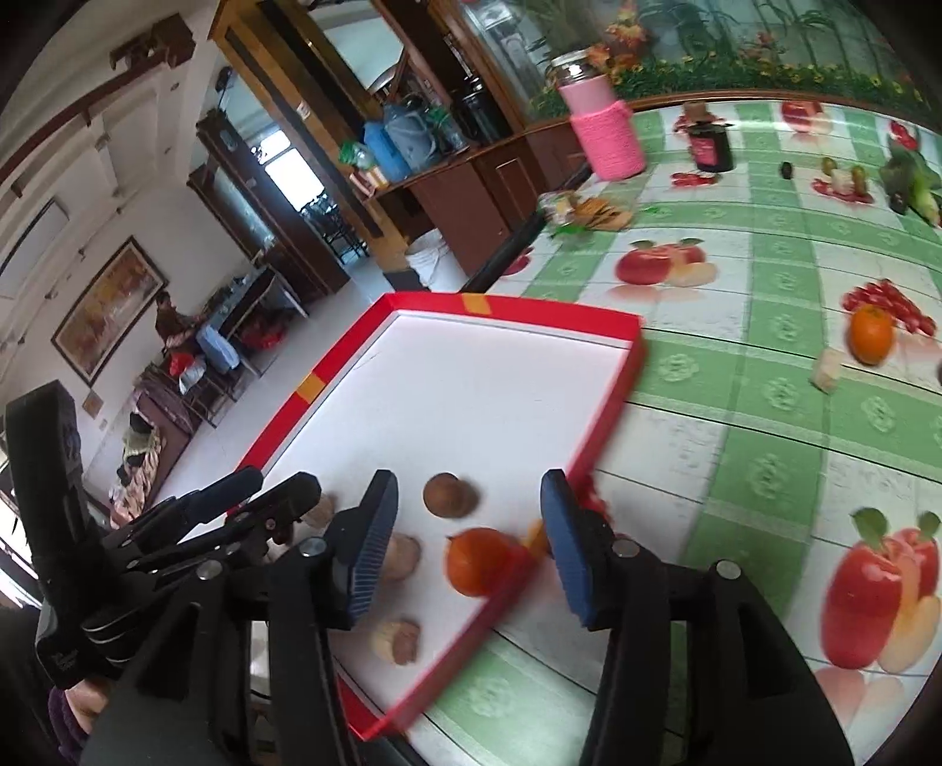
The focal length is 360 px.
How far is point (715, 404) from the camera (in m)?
0.159
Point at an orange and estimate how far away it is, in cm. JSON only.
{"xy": [478, 554], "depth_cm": 13.9}
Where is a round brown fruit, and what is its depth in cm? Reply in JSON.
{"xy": [449, 498], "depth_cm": 17.9}
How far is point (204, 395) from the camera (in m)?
3.101
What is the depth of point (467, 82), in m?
1.143
